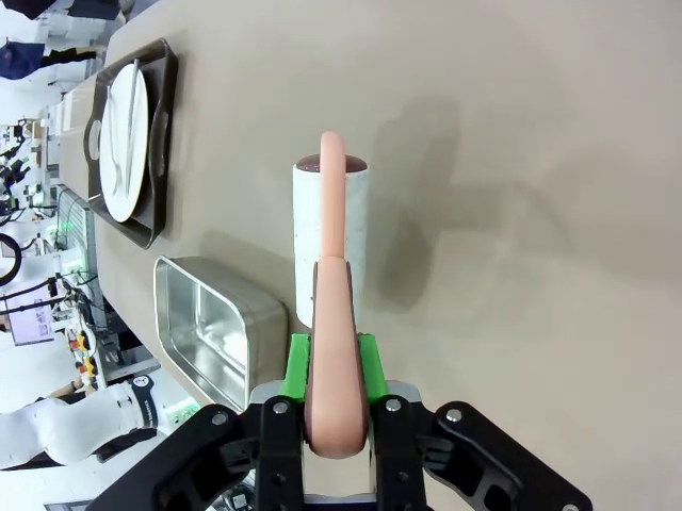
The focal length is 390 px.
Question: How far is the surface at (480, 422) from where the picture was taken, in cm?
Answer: 9.9 centimetres.

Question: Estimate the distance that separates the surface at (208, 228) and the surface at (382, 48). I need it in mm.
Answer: 274 millimetres.

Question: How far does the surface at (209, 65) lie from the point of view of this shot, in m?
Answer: 0.382 metres.

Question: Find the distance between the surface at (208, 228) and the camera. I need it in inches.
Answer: 16.5 inches.

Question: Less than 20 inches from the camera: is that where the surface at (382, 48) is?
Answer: Yes.

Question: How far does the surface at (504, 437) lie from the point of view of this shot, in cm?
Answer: 9.3 centimetres.

